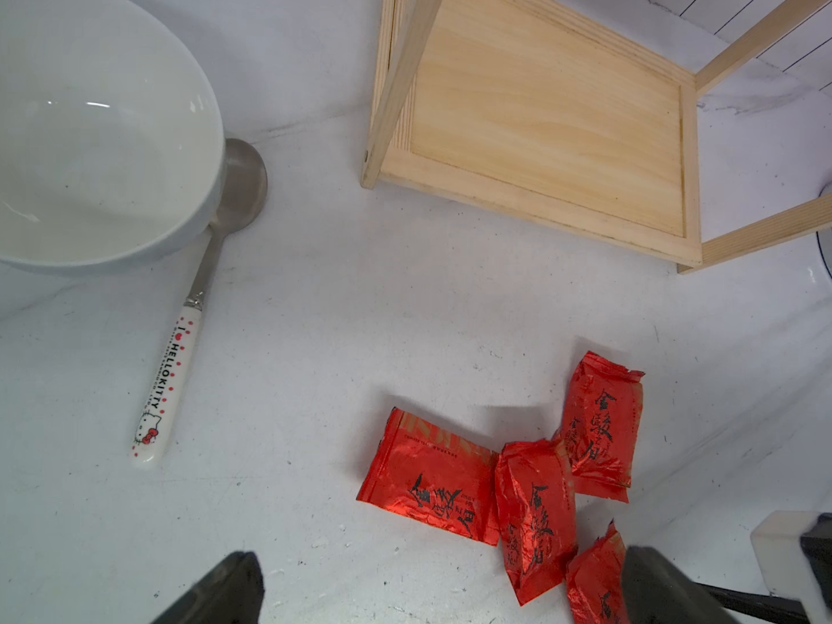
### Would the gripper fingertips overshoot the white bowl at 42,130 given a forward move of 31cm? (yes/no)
yes

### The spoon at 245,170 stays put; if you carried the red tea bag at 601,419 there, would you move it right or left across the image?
left

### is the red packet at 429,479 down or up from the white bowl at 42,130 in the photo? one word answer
down

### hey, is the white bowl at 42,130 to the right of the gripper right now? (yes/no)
no

